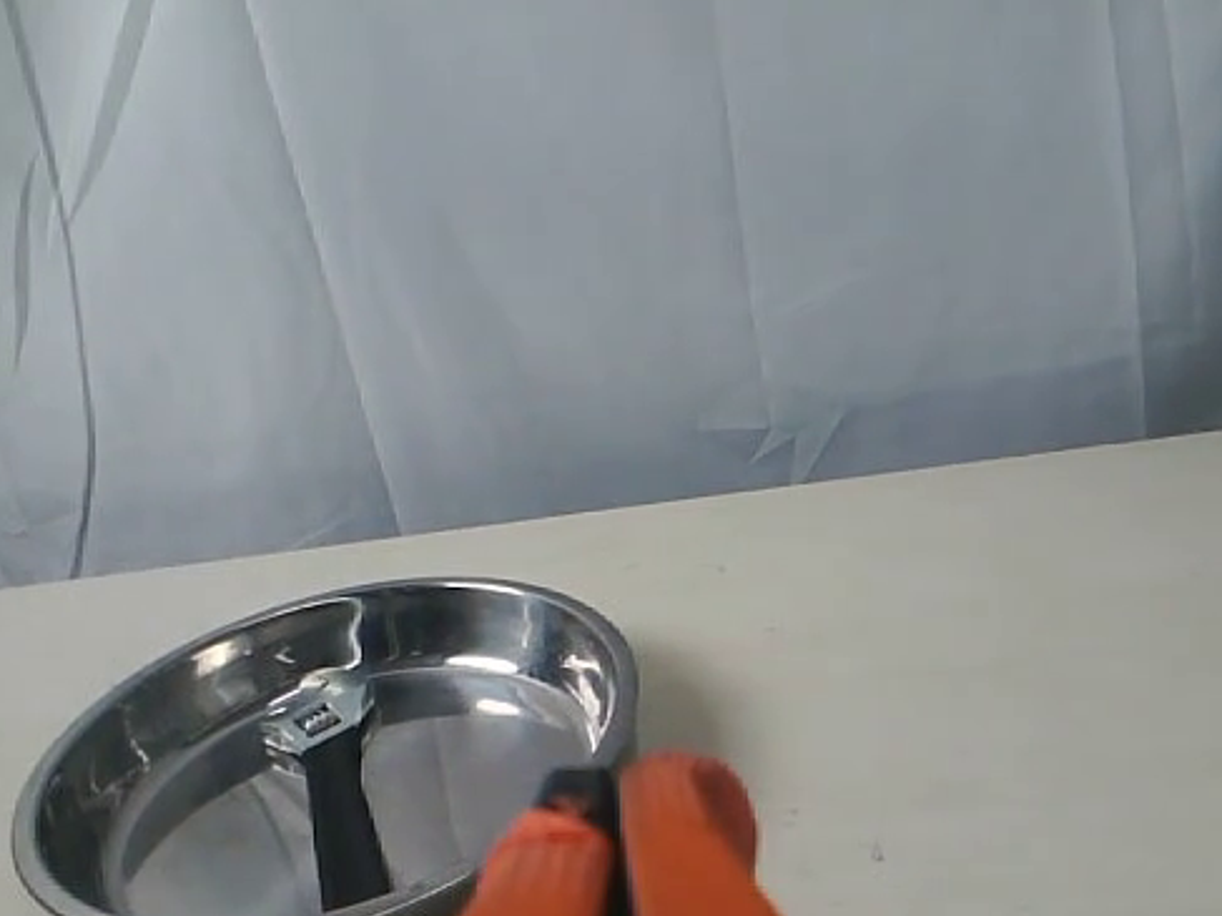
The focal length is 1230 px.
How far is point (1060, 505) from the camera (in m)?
0.62
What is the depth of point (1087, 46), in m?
0.65
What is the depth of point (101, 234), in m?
0.75
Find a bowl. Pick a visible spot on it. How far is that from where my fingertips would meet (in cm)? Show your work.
Where the fingertips would meet: pixel (618, 854), depth ≈ 12.0 cm
Bowl: pixel (101, 864), depth ≈ 46.1 cm
Ahead = object depth - fingertip depth = 46.1 - 12.0 = 34.1 cm
Right of the fingertips ≈ -19.3 cm
Down from the fingertips ≈ 9.3 cm
Straight-line distance = √(ahead² + right² + down²) = √(34.1² + (-19.3)² + 9.3²) = 40.3 cm
